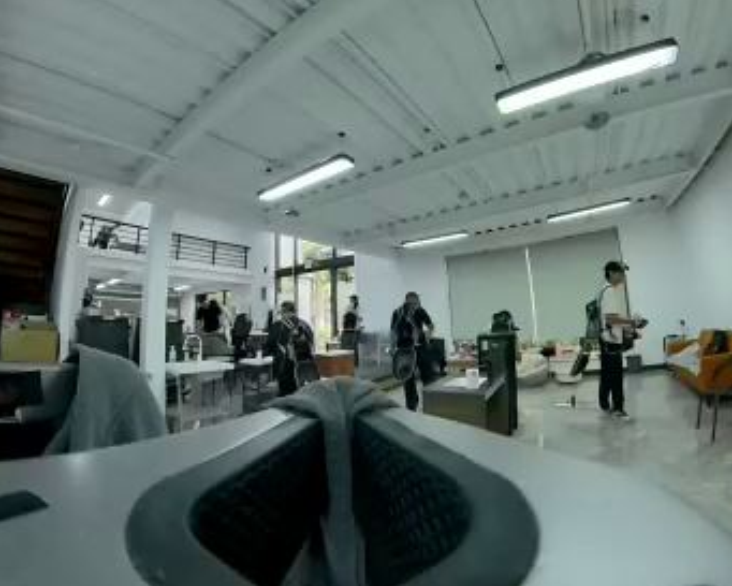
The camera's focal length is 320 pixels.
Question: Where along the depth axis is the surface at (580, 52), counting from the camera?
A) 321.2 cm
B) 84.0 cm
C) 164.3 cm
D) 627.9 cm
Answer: C)

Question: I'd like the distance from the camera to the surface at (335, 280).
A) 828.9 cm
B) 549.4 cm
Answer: B)

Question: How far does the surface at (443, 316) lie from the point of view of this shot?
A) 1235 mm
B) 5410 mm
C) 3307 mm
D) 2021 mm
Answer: B)

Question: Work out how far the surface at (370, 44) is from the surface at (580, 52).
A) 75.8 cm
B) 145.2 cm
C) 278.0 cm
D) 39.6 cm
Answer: B)

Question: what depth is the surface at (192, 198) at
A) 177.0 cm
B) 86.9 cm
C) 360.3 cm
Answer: C)

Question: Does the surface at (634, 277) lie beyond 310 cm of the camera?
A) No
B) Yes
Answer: B)

